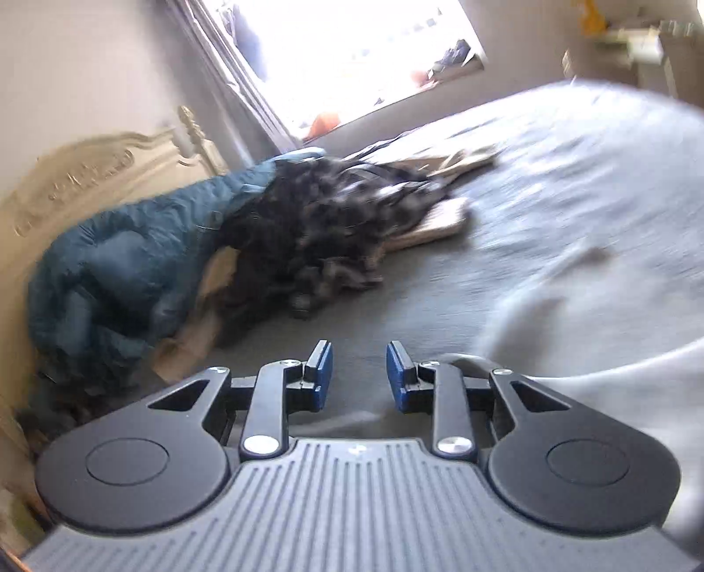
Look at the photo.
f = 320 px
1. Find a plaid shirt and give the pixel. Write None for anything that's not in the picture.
None
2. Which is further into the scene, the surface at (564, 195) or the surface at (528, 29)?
I think the surface at (528, 29).
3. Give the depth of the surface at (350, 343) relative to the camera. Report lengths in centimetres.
Roughly 40.6 cm from the viewpoint.
